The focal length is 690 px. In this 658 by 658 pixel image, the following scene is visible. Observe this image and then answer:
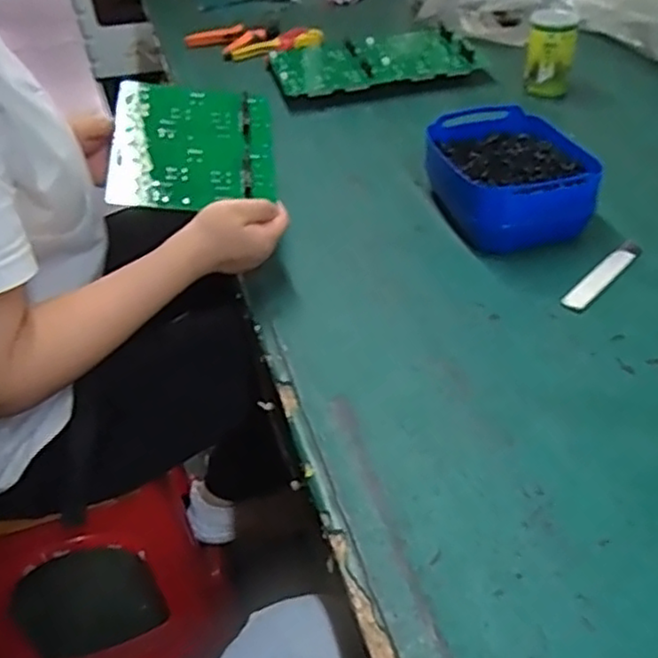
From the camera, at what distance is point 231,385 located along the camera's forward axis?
81.3 cm

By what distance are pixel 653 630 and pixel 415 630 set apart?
0.485ft

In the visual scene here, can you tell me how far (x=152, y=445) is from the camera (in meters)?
0.793

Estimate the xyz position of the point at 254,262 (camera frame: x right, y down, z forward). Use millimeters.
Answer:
(-74, -66, 683)

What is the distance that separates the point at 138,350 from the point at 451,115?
0.460m

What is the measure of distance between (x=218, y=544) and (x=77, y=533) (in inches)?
10.38

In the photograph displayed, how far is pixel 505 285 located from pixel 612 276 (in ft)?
0.357

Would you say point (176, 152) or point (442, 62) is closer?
point (176, 152)

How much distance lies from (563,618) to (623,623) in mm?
37

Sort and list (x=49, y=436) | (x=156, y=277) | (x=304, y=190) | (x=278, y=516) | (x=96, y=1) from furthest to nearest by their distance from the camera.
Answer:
(x=96, y=1) > (x=278, y=516) > (x=304, y=190) > (x=49, y=436) > (x=156, y=277)

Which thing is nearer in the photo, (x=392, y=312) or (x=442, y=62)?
(x=392, y=312)

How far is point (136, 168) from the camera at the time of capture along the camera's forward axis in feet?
2.354

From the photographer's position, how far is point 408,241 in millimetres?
759

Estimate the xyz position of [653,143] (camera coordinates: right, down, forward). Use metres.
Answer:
(0.440, -0.252, 0.933)

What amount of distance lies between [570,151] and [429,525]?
1.581ft

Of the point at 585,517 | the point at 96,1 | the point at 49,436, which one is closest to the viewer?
the point at 585,517

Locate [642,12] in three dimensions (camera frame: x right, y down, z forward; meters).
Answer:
(0.492, -0.496, 1.078)

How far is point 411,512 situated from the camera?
0.504 metres

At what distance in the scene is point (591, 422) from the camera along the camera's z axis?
558mm

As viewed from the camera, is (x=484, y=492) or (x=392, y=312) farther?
(x=392, y=312)

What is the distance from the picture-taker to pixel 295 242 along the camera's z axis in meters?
0.759

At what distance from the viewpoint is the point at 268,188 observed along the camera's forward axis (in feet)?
2.366

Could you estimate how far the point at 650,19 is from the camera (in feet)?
3.520
